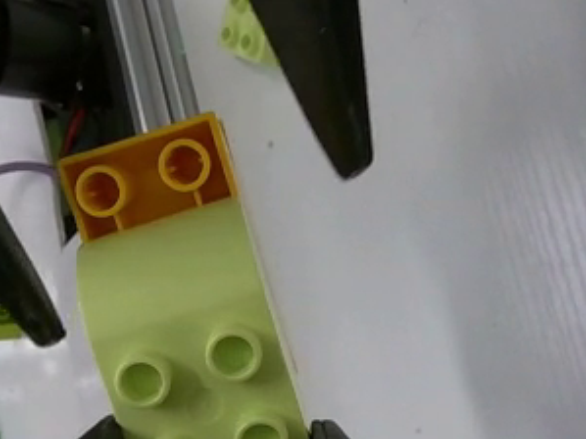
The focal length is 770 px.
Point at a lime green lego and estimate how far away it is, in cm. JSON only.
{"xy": [175, 306], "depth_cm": 13.1}
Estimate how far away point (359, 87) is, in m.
0.151
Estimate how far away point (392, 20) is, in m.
0.321
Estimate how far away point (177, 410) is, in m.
0.133
